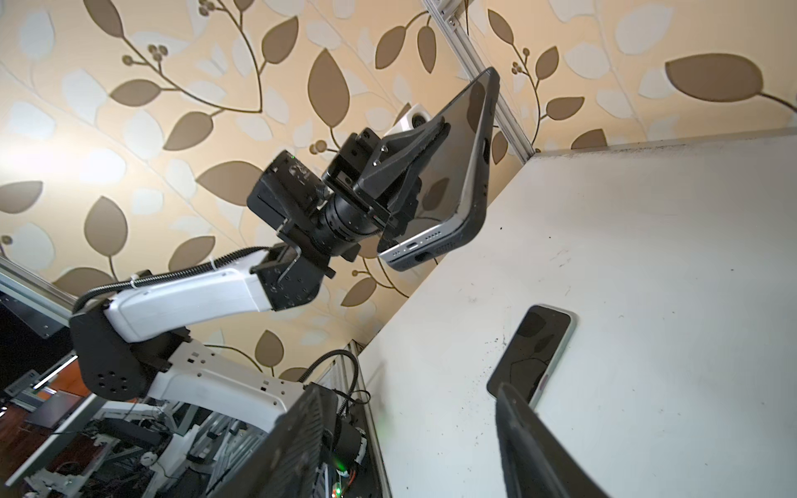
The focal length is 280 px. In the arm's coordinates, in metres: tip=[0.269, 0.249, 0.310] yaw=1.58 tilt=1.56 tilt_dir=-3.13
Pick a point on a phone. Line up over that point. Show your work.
Phone: pixel (541, 338)
Spot straight below the gripper: below the picture
Gap right in the picture ≈ 0.019 m
Gap up in the picture ≈ 0.238 m
Picture right, in the arm's axes = (cos(yaw), sin(yaw)) = (cos(1.58), sin(1.58)) = (-0.009, 1.000)
Picture up, in the arm's axes = (-sin(yaw), cos(yaw)) = (-1.000, -0.009)
Move = gap right * picture right + gap up * picture up = 0.019 * (-0.009, 1.000) + 0.238 * (-1.000, -0.009) = (-0.238, 0.017) m
New position = tip + move = (0.269, 0.249) + (-0.238, 0.017) = (0.031, 0.266) m
Distance to move = sqrt((-0.238)^2 + 0.017^2) = 0.239 m
Lined up before moving (within 0.02 m)? 0.239 >= 0.02, so no
